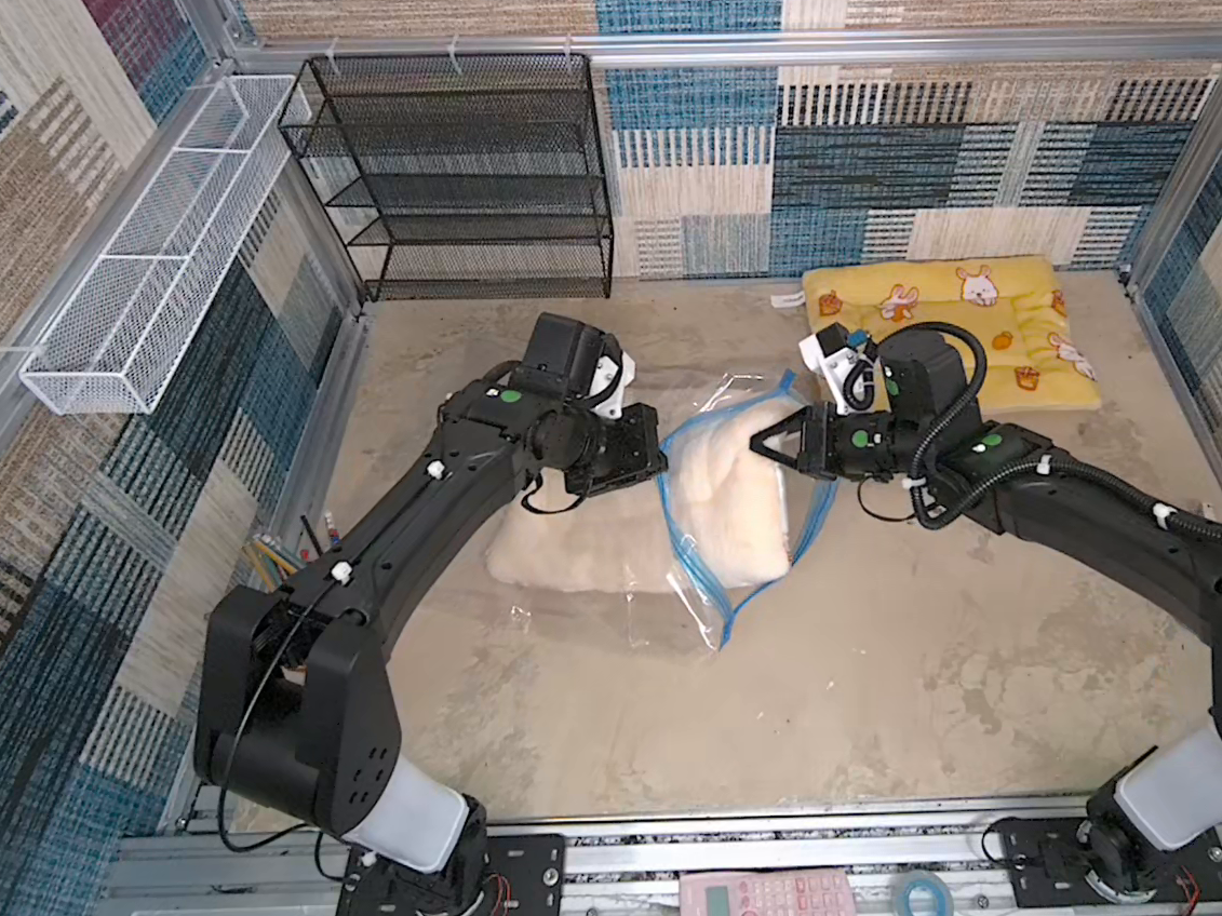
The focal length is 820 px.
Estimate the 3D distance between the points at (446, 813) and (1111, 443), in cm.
86.2
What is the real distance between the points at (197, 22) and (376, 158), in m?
0.246
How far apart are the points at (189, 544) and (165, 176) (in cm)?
38.6
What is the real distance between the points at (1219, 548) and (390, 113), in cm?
99.2
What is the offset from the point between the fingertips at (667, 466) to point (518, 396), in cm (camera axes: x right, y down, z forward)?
-10.1, -8.1, -22.5
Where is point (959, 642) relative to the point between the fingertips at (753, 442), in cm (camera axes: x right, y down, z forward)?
22.7, 22.3, 6.5
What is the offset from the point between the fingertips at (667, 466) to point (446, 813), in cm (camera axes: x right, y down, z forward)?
-15.7, 24.0, -22.1
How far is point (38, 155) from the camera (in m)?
0.694
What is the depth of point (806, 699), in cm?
85.3
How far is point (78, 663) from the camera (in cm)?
73.1
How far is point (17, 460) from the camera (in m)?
0.669
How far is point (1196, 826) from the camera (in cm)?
59.5
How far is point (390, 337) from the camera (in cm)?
120.2
